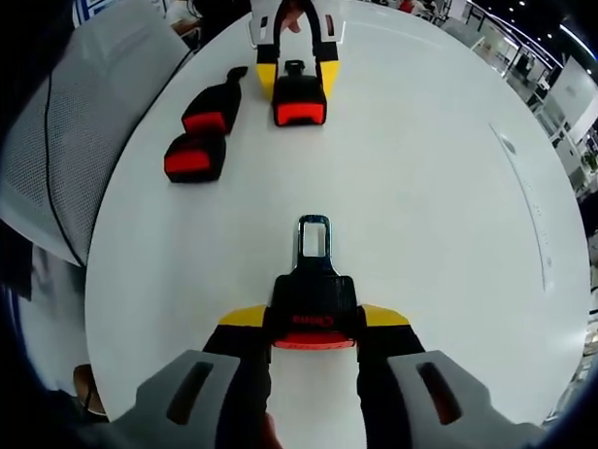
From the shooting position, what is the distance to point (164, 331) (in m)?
0.122

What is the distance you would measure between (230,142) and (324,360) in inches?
8.22

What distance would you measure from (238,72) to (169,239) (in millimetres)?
245

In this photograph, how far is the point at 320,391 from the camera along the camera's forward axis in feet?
0.362

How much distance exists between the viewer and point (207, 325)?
0.417 feet

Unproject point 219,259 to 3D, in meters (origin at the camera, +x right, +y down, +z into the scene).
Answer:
(-0.060, 0.027, 0.146)

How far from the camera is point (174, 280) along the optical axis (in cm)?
13.8

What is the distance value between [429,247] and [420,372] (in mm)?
127

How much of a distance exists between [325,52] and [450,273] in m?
0.251

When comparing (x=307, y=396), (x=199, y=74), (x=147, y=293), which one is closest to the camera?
(x=307, y=396)

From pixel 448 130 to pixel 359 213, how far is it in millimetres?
213

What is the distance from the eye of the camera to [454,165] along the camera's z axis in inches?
7.49

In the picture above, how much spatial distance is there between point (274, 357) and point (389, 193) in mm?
162

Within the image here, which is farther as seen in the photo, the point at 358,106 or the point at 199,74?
the point at 199,74

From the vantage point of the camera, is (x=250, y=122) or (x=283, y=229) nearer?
(x=283, y=229)

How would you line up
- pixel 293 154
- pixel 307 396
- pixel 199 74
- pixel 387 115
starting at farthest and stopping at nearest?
pixel 199 74
pixel 387 115
pixel 293 154
pixel 307 396

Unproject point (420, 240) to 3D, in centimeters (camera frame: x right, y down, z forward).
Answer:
(10.4, 1.4, 15.4)

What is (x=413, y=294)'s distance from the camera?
137mm

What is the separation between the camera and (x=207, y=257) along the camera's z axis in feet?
0.480

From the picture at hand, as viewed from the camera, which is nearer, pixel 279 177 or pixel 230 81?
pixel 279 177

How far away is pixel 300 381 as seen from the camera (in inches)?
4.48

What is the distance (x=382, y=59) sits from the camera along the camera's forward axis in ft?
0.892

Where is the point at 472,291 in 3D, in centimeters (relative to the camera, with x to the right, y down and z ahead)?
(16.2, 6.4, 13.5)
